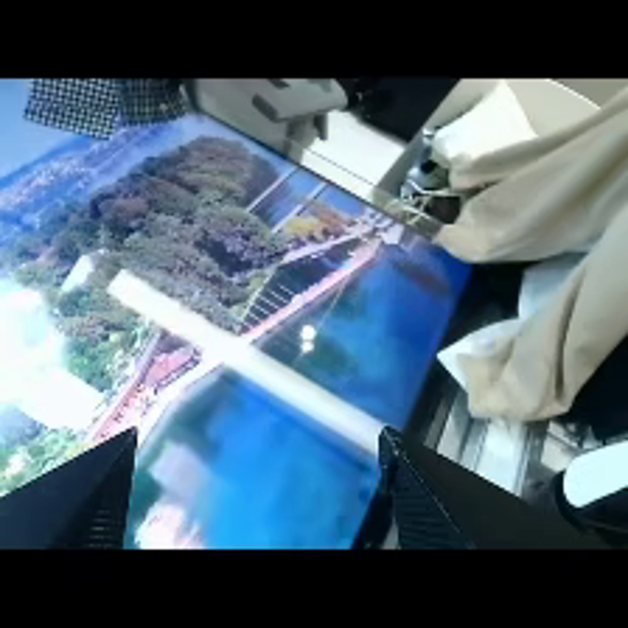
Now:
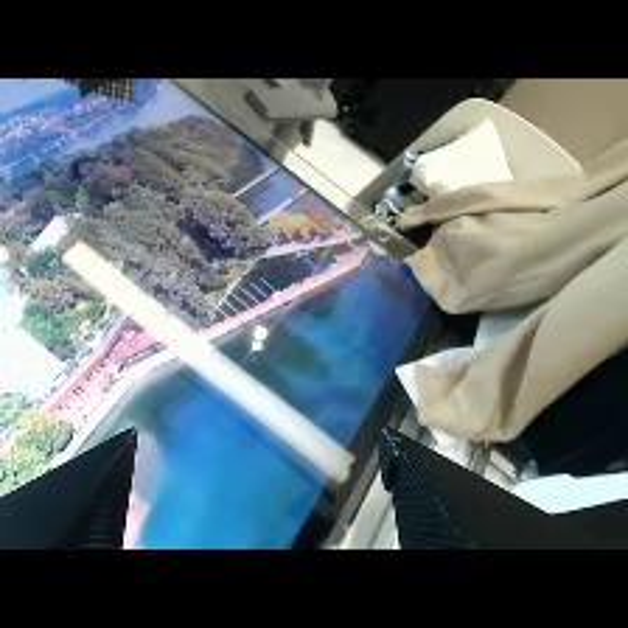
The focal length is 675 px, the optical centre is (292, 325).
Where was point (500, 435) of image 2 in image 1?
[555, 406]
